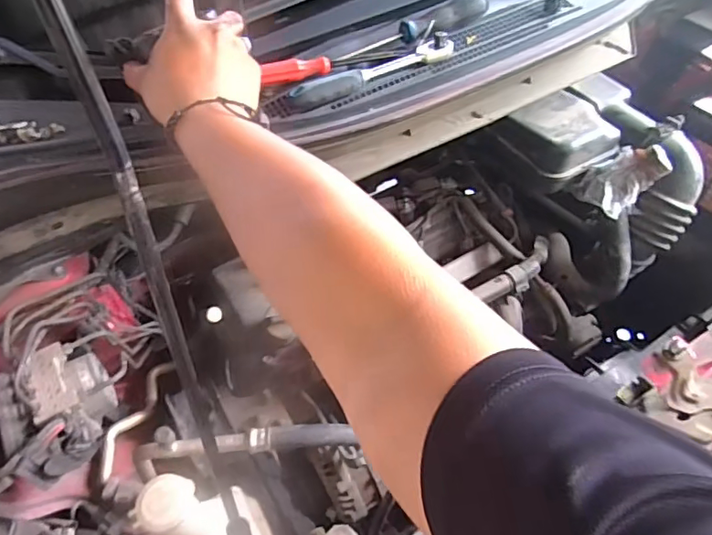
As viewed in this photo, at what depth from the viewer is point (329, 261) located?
10.85 inches

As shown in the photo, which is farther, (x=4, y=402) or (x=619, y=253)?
(x=619, y=253)

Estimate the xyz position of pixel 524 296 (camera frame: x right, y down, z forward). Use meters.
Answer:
(0.247, 0.043, 0.792)

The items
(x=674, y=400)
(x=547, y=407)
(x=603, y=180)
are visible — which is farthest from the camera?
(x=603, y=180)

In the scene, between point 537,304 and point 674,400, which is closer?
point 674,400

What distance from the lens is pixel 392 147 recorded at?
0.615 metres

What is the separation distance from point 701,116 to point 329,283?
778 millimetres

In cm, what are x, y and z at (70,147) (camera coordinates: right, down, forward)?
(-27.9, -11.7, 50.2)

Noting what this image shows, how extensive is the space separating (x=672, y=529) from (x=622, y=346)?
0.704 metres

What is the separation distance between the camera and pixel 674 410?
21.75 inches

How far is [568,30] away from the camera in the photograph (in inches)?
24.69

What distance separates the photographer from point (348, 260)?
0.889 ft

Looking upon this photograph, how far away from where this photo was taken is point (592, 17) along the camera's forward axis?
2.100 ft

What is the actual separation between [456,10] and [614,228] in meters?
0.353

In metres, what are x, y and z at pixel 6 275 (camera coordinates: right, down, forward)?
(-0.407, 0.010, 0.597)

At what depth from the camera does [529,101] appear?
0.679m

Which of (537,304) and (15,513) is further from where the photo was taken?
(537,304)

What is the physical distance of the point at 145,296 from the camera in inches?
36.50

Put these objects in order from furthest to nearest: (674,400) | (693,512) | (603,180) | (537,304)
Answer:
(537,304) > (603,180) > (674,400) > (693,512)

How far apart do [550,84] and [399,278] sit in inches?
21.49

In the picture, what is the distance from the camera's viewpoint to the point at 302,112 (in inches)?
20.72

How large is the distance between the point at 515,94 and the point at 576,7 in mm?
114
